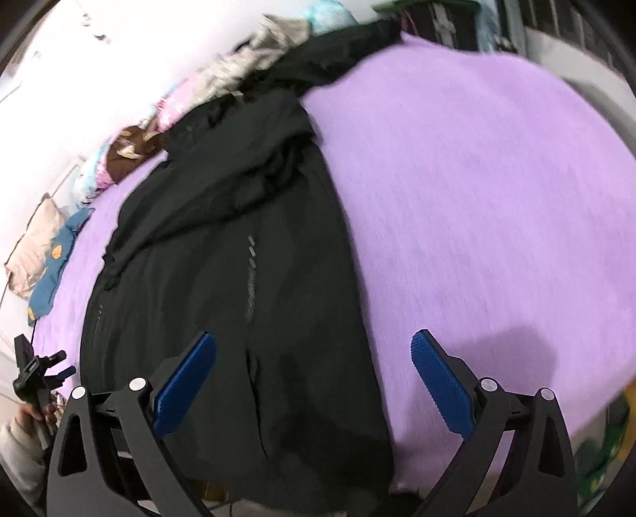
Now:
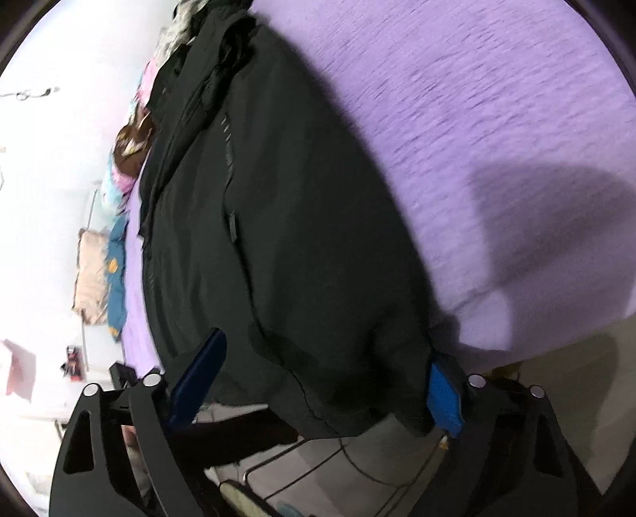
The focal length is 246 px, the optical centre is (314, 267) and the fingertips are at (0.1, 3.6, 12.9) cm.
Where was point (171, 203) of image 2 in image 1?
[163, 274]
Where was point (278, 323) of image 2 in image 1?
[272, 438]
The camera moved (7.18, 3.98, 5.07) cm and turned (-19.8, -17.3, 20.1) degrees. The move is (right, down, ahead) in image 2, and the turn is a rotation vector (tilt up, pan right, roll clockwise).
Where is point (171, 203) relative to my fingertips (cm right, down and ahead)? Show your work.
In image 1: (163, 274)
Lens distortion: too large to triangulate
Depth ~ 26.3 cm
Right of the camera ~ -18.1 cm
Down from the camera ~ -8.1 cm
From the fingertips = (right, down, depth) - fingertips = (-18.1, -8.1, 26.3) - (0.1, 3.6, 12.9) = (-18.2, -11.7, 13.4) cm
Between the fingers? no
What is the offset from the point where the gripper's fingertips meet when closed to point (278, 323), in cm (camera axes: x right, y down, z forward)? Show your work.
In image 1: (272, 438)
Lens distortion: noticeable, but triangulation still works here
Corrected for the turn = (272, 438) rotated by (19.8, 17.3, -20.1) degrees = (387, 328)
Shift in x = 387 - 278 = 109 px
Pixels from centre = 387 - 314 = 73 px
Depth = (focal length * move right - pixels from centre * move ahead) / shift = (246 * 7.18 - 73 * 5.07) / 109 = (1766.28 - 370.11) / 109 = 1396.17 / 109 = 12.8 cm
Right of the camera ~ -2.0 cm
Down from the camera ~ 3.0 cm
From the fingertips = (right, down, depth) - fingertips = (-2.0, 3.0, 12.8) - (0.1, 3.6, 12.9) = (-2.1, -0.6, -0.1) cm
Between the fingers? maybe
